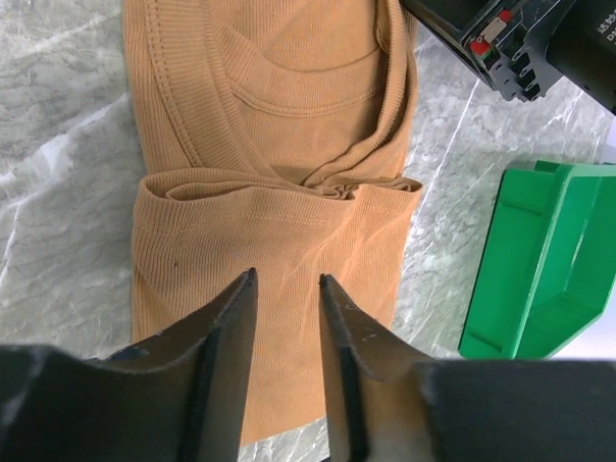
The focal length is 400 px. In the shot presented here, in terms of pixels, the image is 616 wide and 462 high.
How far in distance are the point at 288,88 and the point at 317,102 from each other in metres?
0.022

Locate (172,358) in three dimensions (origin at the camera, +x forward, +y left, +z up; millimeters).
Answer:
(71, 24, -23)

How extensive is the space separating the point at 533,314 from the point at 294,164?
20.65 inches

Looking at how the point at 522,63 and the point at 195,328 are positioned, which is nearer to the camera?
the point at 195,328

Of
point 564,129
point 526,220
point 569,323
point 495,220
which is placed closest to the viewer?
point 526,220

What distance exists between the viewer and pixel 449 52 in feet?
0.973

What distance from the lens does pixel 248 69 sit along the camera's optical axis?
0.626ft

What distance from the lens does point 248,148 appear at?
0.197m

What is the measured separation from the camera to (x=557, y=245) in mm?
585

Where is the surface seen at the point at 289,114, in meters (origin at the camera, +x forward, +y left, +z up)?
(0.216, 0.010, 0.063)

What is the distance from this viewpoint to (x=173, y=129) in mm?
171

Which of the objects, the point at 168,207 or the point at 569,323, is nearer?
the point at 168,207

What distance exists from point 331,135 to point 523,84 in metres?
0.104

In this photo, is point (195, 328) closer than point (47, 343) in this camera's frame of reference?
Yes

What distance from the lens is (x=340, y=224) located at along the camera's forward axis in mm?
229

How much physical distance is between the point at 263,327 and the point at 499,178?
12.03 inches

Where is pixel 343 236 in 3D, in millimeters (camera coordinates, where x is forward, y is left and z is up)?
(254, -22, -3)

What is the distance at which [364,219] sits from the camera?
0.261 m

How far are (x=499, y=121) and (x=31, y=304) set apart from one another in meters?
0.386

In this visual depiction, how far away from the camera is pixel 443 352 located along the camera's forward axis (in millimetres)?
443

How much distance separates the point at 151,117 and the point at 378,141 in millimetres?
138

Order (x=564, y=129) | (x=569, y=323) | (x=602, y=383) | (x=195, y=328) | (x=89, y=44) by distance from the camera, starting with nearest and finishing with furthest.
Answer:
1. (x=602, y=383)
2. (x=195, y=328)
3. (x=89, y=44)
4. (x=564, y=129)
5. (x=569, y=323)

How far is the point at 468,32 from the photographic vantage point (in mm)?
184
